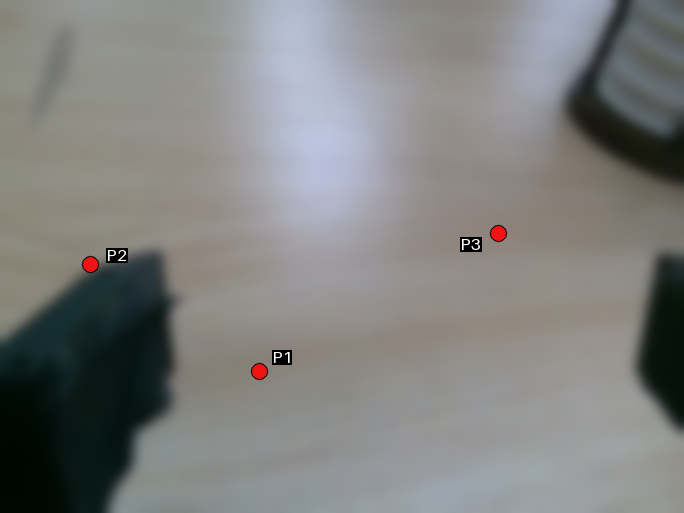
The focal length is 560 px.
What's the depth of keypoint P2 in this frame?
~6.5 in

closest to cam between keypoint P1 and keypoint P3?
keypoint P1

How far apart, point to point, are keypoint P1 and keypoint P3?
~4.3 in

